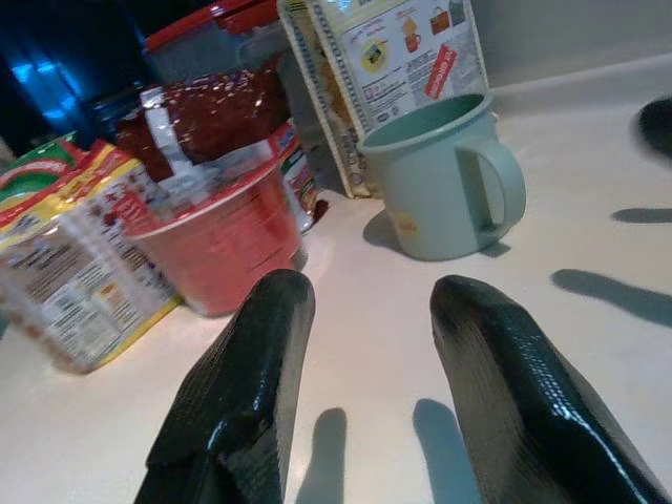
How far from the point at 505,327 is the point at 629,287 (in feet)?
0.491

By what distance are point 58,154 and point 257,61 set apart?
206mm

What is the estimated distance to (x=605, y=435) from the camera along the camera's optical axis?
57 mm

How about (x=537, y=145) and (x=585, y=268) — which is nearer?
(x=585, y=268)

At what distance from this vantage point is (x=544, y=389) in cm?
6.2

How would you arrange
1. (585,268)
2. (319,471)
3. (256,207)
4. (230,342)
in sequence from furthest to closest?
(256,207)
(585,268)
(319,471)
(230,342)

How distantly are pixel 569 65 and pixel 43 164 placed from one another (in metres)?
0.481

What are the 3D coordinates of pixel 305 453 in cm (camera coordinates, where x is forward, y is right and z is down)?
(18.0, -1.5, 8.5)

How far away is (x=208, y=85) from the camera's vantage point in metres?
0.375

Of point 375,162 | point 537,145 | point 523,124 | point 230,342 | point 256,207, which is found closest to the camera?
point 230,342

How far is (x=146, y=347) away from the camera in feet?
1.103

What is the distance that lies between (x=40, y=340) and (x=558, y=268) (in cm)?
35.7

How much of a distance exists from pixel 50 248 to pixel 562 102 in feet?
1.439

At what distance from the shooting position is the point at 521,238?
251mm

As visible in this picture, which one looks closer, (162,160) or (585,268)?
(585,268)

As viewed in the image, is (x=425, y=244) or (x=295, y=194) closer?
(x=425, y=244)

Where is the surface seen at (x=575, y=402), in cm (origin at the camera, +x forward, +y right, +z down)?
(6.0, 3.4, 2.1)

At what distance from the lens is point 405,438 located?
0.166 m

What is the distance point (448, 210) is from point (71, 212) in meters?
0.276

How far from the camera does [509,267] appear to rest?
233 millimetres

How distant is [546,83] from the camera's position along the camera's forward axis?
0.390 meters

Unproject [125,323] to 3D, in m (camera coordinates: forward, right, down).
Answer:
(0.348, -0.175, 0.059)

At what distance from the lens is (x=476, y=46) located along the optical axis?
0.379 metres
